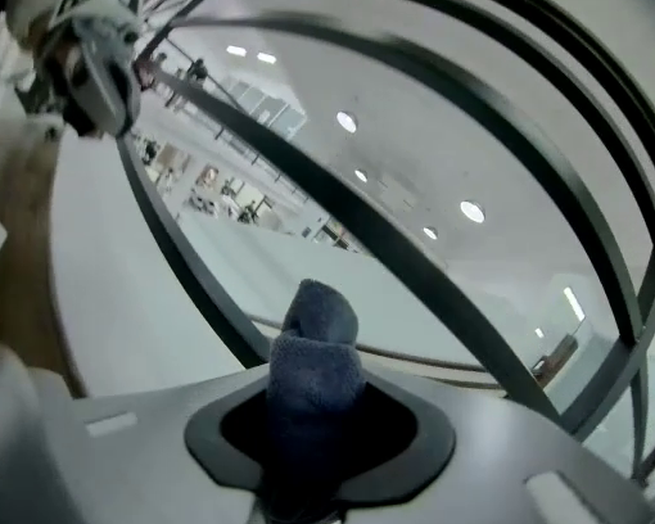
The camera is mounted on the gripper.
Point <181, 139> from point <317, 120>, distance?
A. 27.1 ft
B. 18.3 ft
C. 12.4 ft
C.

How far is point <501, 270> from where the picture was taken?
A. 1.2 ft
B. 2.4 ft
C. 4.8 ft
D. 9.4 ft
D.

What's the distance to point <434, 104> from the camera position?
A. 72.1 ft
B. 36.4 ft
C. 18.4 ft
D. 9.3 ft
D.

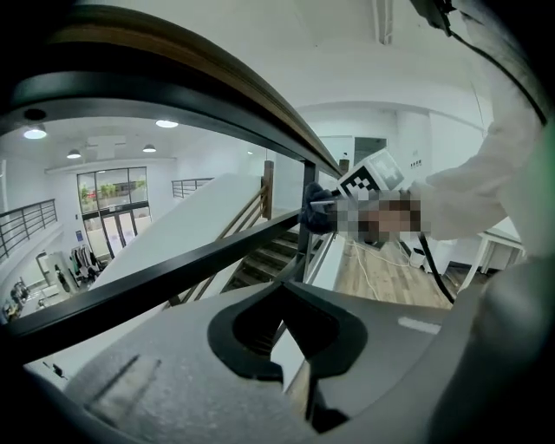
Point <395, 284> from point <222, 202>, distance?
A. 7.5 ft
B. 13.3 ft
A.

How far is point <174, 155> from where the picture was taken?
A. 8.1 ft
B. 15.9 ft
B.

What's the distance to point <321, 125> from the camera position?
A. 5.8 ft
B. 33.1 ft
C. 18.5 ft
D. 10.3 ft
D.

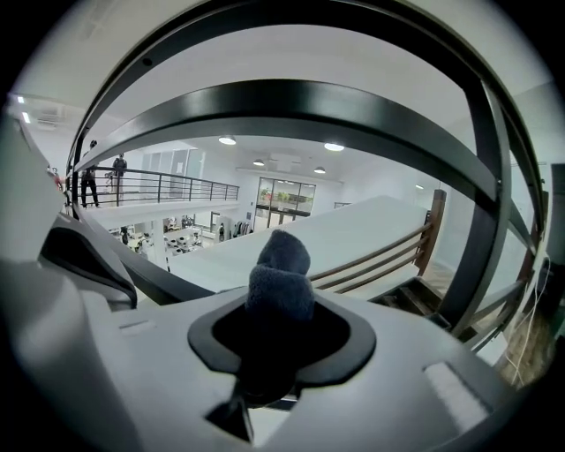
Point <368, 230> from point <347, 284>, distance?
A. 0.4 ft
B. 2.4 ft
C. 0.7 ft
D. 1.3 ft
B.

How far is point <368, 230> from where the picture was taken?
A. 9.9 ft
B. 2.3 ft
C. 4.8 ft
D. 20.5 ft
C.

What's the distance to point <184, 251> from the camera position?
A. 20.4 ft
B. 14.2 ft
B.

